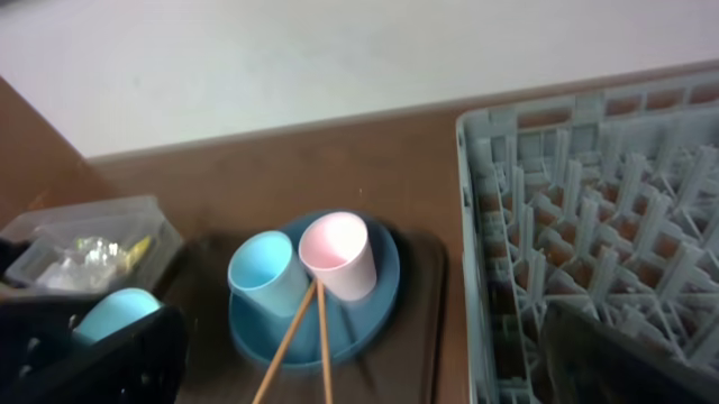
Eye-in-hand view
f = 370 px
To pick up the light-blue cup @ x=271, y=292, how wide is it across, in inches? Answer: About 3.6in, judging by the image.
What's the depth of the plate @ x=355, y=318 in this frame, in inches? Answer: It's 16.0in away.
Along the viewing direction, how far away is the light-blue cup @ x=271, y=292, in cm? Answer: Estimated at 37.6cm.
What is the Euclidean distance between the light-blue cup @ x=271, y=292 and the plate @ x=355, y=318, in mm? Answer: 99mm or so.
